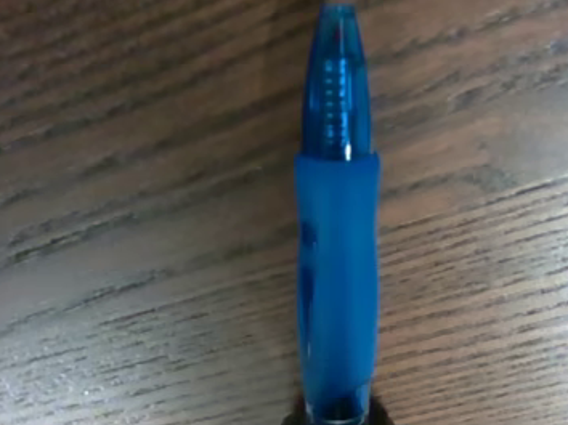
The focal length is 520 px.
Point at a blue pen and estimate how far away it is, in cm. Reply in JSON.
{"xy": [336, 162], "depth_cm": 6.7}
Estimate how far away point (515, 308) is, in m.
0.082
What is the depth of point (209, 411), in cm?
9.6
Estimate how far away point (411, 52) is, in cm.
6.5
